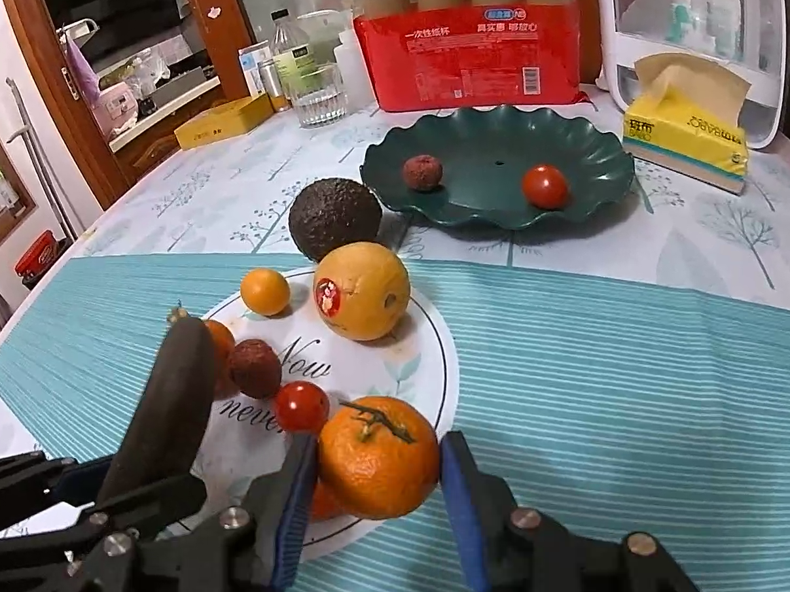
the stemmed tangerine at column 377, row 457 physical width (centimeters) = 3
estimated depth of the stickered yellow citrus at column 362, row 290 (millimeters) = 201
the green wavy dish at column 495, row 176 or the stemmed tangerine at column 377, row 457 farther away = green wavy dish
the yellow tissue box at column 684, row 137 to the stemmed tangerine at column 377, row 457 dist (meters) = 0.39
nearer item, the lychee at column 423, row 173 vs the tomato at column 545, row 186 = tomato
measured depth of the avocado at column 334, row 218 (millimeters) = 243
